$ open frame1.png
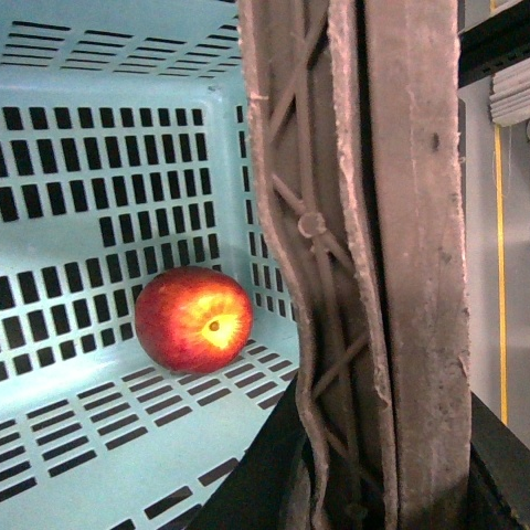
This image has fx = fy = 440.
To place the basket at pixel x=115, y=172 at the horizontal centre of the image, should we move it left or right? Right.
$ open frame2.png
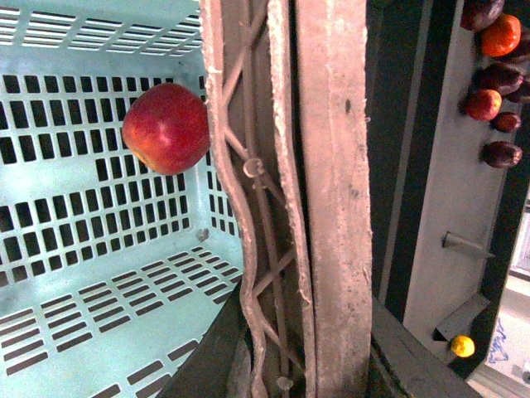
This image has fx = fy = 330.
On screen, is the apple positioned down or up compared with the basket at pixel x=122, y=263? Up.
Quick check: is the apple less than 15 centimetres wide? Yep.
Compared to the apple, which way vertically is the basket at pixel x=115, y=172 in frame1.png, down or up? Up.
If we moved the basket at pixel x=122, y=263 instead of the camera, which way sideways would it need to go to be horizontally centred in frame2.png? Right.
